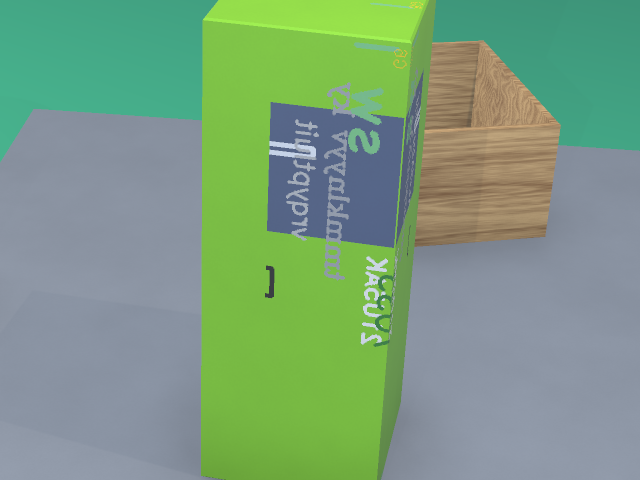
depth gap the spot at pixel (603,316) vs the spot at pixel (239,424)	14.1 cm
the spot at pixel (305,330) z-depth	53.1 cm
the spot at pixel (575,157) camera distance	86.2 cm
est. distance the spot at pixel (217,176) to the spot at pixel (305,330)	7.0 cm
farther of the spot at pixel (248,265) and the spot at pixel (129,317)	The spot at pixel (129,317)
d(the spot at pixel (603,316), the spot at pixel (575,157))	18.6 cm
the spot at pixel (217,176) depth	50.8 cm
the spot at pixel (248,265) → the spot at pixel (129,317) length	17.2 cm
